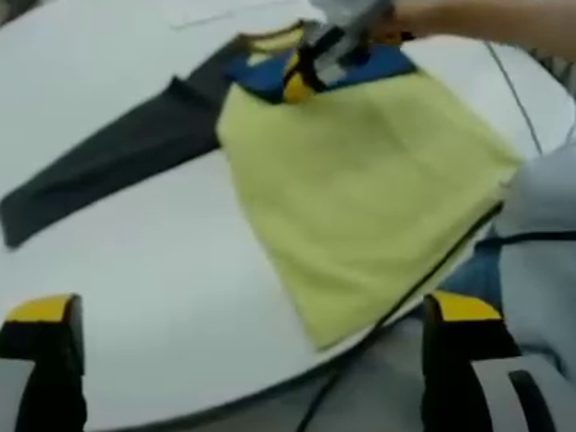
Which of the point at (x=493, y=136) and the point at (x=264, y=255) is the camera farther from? point at (x=493, y=136)
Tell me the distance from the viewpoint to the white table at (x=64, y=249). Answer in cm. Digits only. 27.3
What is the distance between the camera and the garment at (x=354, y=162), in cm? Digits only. 33.9
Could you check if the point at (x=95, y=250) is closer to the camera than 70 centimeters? yep
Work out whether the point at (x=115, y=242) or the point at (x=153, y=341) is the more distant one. point at (x=115, y=242)
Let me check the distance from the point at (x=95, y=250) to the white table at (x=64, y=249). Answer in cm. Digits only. 4.2
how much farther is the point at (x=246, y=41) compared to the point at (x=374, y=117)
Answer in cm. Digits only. 5.8
